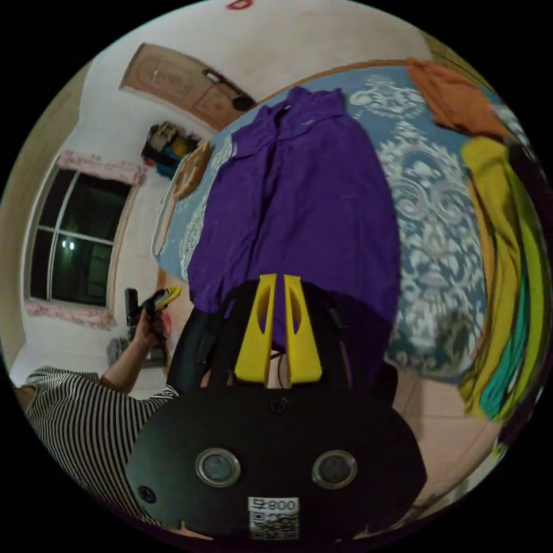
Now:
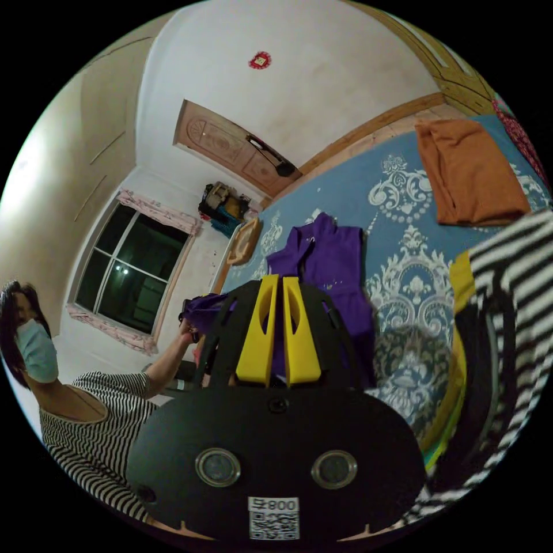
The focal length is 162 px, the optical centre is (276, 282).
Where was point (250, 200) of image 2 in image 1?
[200, 139]
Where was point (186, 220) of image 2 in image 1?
[129, 169]
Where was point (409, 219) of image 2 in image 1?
[401, 117]
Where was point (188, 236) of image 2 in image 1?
[131, 187]
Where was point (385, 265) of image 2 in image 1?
[379, 149]
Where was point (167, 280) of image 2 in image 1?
[112, 241]
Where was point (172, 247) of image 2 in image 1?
[117, 206]
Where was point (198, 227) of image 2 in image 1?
[141, 174]
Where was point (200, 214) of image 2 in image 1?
[143, 160]
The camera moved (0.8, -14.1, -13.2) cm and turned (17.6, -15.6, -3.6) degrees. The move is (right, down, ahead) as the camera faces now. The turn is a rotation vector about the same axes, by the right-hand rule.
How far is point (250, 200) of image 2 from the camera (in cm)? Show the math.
Same point in image 1: (200, 139)
Lens distortion: too large to triangulate
Depth by eye: about 320.5 cm
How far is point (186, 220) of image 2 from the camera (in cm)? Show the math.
Same point in image 1: (129, 169)
Lens distortion: too large to triangulate
Depth by eye: about 308.3 cm
